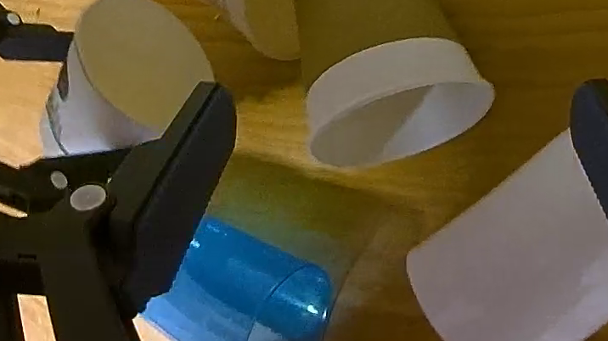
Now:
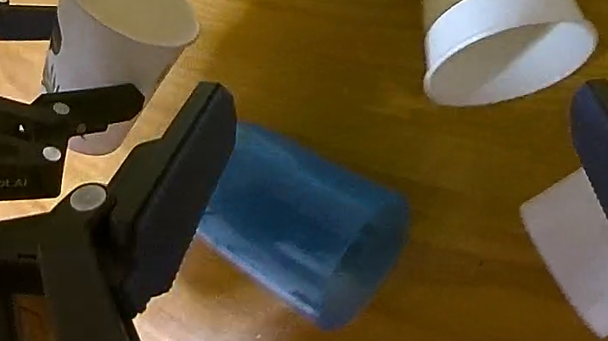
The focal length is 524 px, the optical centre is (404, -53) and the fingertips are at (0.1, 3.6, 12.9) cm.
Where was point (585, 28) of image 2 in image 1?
[478, 83]
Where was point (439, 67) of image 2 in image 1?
[318, 133]
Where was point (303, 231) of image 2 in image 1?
[224, 295]
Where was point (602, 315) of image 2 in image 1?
out of view
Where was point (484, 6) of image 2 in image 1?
[360, 68]
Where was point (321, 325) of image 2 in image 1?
out of view
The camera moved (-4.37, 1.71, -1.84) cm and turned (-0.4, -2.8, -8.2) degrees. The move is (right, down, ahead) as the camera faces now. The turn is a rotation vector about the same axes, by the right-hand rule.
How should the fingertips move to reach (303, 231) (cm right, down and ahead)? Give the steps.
Same point in image 1: (224, 295)
Lens distortion: too large to triangulate
Estimated depth ≈ 17.6 cm
Right of the camera ≈ -3.9 cm
Down from the camera ≈ 10.9 cm
Offset = (right, down, depth) - fingertips = (-3.9, 10.9, 17.6) - (0.1, 3.6, 12.9) = (-4.0, 7.3, 4.7) cm
Would the fingertips close on that exact spot? no
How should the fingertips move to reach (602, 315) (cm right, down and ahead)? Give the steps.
Same point in image 1: out of view, so can't triangulate
Estimated depth ≈ 13.6 cm
Right of the camera ≈ 6.7 cm
Down from the camera ≈ 12.5 cm
Offset = (right, down, depth) - fingertips = (6.7, 12.5, 13.6) - (0.1, 3.6, 12.9) = (6.6, 8.9, 0.7) cm
Would the fingertips close on that exact spot? no
